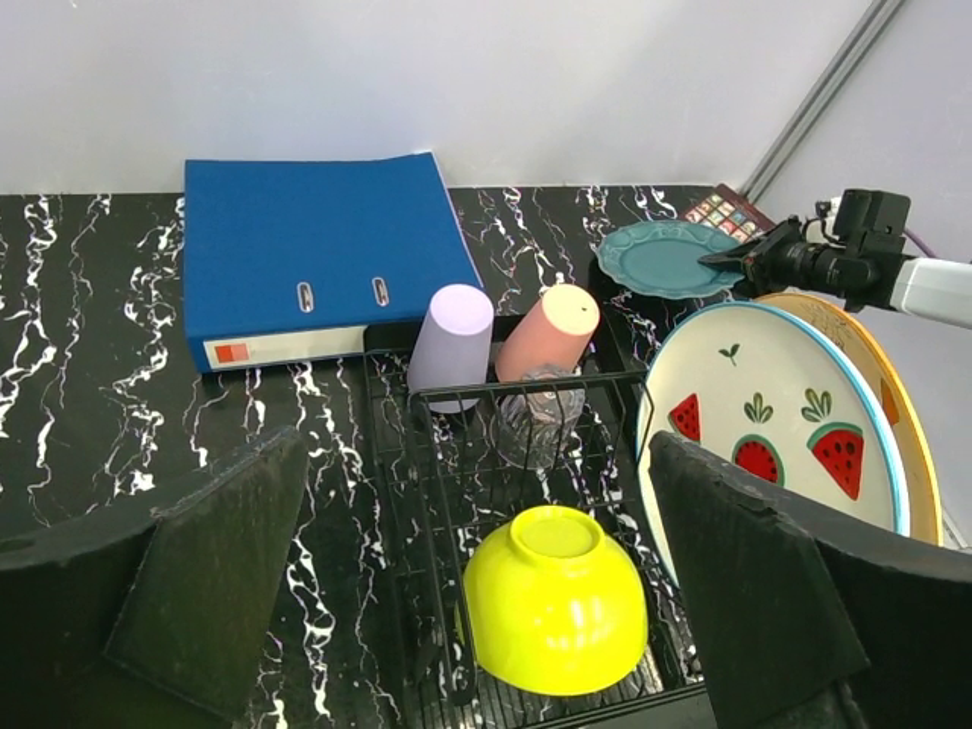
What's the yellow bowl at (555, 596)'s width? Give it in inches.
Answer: 3.7
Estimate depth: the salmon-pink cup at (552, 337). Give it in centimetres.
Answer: 57.9
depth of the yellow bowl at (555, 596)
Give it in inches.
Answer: 11.7
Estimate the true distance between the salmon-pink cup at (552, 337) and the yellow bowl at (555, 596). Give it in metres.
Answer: 0.318
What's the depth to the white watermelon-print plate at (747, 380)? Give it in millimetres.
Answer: 345
